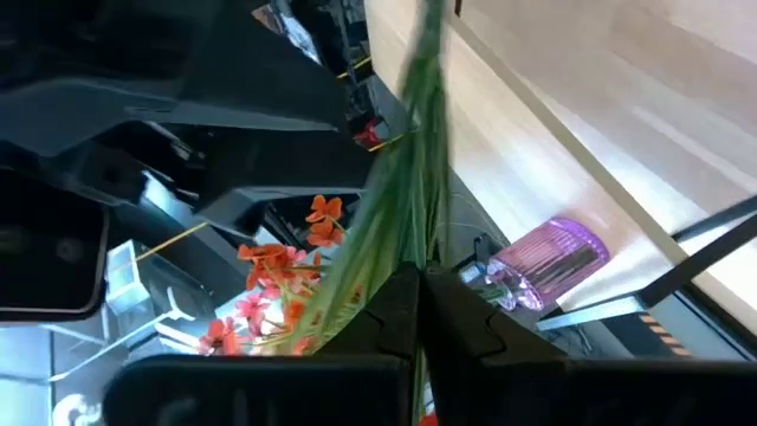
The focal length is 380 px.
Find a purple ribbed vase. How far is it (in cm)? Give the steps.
Pixel: (561, 253)
Endpoints: (511, 288), (589, 230)
Span in the image = √((589 - 511)² + (288 - 230)²) = 97 px
Physical span ≈ 7.5 cm
Distance = focal length × physical span / span in the image = 380 × 7.5 / 97 = 29.4 cm
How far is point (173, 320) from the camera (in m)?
3.05
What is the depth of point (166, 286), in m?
3.23
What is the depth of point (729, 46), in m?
0.28
